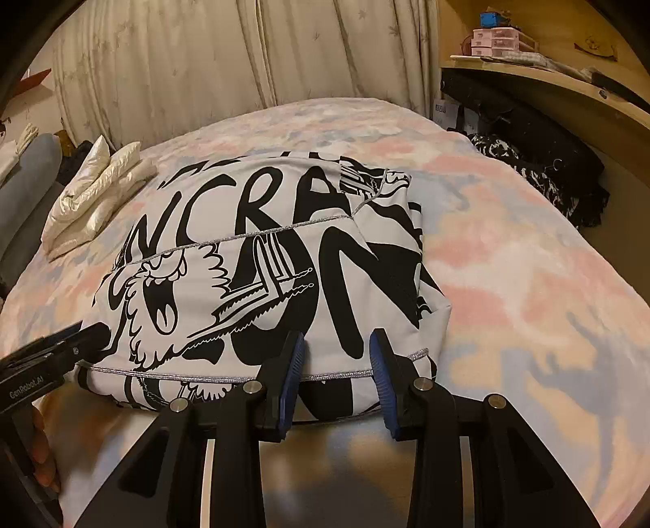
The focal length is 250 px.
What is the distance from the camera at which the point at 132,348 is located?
0.139 meters

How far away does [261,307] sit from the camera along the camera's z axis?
15.6 centimetres

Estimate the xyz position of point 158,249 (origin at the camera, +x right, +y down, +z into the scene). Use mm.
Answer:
(-166, -24, 199)

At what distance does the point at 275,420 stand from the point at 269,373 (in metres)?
0.025

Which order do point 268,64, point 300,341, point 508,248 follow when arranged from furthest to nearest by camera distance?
point 268,64
point 508,248
point 300,341

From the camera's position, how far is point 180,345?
141 mm

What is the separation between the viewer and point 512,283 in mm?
193

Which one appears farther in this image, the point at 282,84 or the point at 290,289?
the point at 282,84

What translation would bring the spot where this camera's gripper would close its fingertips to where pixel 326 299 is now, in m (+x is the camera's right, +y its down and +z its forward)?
(-0.004, -0.022, 0.025)

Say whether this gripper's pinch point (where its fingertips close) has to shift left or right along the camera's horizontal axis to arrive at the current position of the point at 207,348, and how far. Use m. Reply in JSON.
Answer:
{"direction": "left", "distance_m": 0.079}

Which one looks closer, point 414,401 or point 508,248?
point 414,401

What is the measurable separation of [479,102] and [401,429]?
3.185 feet

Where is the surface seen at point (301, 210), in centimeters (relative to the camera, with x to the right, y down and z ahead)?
(-2.6, -5.5, 21.0)

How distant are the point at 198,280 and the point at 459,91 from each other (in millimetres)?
1035

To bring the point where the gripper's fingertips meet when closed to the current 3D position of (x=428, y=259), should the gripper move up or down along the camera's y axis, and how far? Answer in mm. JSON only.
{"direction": "up", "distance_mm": 51}

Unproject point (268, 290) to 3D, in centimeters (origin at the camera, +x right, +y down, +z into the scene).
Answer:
(-4.2, 1.0, 16.3)

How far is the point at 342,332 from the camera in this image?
0.141m

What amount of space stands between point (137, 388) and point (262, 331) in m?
0.103

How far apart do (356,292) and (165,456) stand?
13.3 centimetres

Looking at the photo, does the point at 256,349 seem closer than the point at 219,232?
Yes

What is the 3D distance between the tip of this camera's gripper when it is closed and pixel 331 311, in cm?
2.5

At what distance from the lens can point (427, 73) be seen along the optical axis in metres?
0.804

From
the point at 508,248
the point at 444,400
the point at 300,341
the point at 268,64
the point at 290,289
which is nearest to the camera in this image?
the point at 444,400

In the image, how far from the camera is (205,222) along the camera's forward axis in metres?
0.208

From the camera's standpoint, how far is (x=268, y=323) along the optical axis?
149 mm

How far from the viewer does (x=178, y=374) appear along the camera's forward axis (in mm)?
128

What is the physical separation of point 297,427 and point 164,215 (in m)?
0.241
